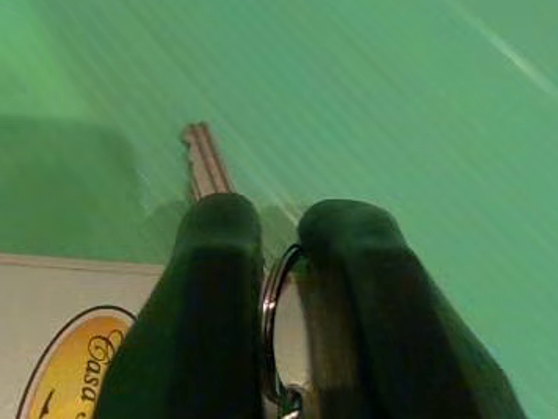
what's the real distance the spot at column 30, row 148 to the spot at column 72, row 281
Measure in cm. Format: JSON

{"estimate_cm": 3.2}

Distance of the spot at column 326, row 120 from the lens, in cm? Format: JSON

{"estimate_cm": 12.6}

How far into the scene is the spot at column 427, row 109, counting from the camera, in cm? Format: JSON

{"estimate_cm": 13.1}

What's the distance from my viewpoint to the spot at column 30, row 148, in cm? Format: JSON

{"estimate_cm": 11.4}

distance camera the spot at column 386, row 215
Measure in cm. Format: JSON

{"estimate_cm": 10.4}

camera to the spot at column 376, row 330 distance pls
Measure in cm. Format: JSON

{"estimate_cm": 7.1}

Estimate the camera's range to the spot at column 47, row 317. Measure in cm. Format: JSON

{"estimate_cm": 9.3}

